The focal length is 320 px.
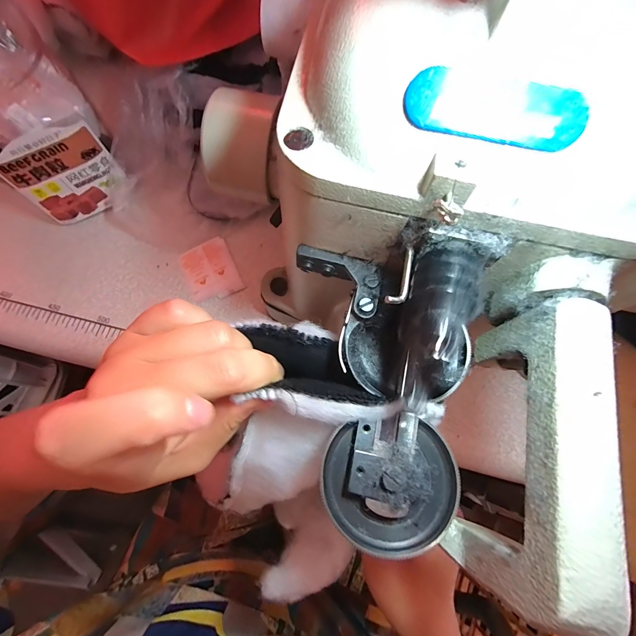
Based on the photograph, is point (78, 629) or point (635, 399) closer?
point (78, 629)

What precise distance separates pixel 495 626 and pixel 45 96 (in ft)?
2.141

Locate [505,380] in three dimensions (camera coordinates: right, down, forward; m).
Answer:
(0.173, 0.058, 0.297)

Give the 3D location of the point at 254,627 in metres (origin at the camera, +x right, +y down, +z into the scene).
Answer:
(-0.059, 0.282, 0.282)

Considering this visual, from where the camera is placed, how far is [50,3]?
0.347 m

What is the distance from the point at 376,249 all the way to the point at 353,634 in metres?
0.429

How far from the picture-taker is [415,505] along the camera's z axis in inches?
5.26

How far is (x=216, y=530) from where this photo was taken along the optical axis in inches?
15.12

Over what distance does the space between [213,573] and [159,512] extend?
11.8 cm

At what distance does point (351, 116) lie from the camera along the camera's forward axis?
0.338 ft

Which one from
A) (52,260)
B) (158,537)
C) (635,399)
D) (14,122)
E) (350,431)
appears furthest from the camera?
(158,537)

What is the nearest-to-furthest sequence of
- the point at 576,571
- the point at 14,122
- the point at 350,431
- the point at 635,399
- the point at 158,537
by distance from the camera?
the point at 576,571 < the point at 350,431 < the point at 14,122 < the point at 635,399 < the point at 158,537

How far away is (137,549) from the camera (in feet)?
1.310

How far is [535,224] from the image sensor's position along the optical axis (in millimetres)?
106

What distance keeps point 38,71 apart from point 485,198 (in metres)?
0.324

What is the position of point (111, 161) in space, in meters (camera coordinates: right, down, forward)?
(-0.193, -0.145, 0.293)

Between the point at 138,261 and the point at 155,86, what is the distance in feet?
0.518

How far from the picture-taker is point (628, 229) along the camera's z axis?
0.104 m

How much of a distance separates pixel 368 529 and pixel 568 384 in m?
0.094

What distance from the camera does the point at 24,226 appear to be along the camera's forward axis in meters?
0.329

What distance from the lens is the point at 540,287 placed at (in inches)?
4.68

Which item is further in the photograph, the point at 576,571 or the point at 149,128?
the point at 149,128

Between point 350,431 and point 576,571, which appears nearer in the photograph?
point 576,571
